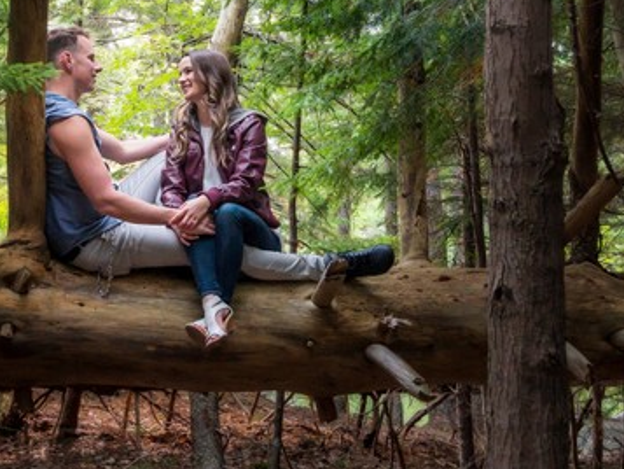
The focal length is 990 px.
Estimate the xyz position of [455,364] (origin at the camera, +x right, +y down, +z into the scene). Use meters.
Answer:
(0.79, 0.72, 5.43)

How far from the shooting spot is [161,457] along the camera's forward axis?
8865 mm

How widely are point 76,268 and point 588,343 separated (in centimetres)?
284

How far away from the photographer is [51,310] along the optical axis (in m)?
5.22

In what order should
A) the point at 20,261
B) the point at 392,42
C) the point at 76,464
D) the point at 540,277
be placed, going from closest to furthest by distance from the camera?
the point at 540,277
the point at 20,261
the point at 392,42
the point at 76,464

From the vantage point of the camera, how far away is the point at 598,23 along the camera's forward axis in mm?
6214

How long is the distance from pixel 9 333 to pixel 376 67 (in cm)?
316

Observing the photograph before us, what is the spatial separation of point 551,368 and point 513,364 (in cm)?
15

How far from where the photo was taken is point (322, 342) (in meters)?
5.27

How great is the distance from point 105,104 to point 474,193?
9.84 m

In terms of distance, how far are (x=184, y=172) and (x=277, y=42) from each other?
381 cm

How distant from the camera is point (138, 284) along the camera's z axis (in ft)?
17.9

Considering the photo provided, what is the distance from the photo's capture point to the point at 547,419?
3.76 m

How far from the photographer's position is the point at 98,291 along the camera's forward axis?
5352mm

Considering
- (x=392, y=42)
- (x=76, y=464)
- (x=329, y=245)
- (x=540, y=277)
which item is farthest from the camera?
(x=329, y=245)

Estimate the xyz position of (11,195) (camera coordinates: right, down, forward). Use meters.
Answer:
(-1.63, -0.22, 5.50)

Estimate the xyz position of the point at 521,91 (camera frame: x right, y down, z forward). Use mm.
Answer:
(820, -557, 3798)

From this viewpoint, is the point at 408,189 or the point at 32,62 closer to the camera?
the point at 32,62

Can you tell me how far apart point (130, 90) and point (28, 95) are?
7.55 metres

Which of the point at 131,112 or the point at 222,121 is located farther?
the point at 131,112

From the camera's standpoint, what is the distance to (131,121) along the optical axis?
42.7ft

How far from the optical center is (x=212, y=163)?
5.48m

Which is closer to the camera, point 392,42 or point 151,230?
point 151,230
